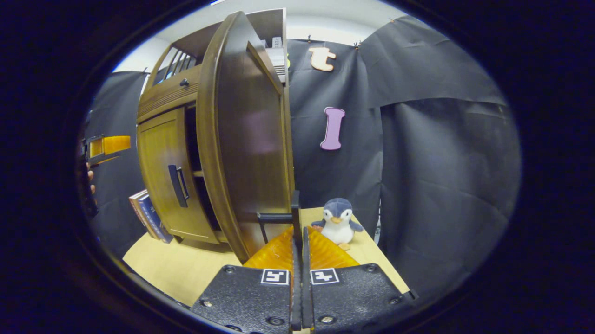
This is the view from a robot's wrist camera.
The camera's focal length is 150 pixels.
- Between point (328,92) and point (218,183), which is further from where the shot was taken?
(A) point (328,92)
(B) point (218,183)
- A
- depth check: point (348,139) vs point (375,246), which is farther
(A) point (375,246)
(B) point (348,139)
- B
- Need the farther of point (325,161) and point (325,275) from the camera.
(A) point (325,161)
(B) point (325,275)
- A
- What distance is there between point (218,183) and point (328,92)?
(A) 151.0 cm
(B) 100.0 cm
- B
- Camera-to-point (306,123) range?
(A) 187.7 cm
(B) 43.5 cm
(C) 90.4 cm
- C
- Please determine how far apart point (306,123) and point (375,246) are.
(A) 140.9 cm
(B) 85.3 cm
- B
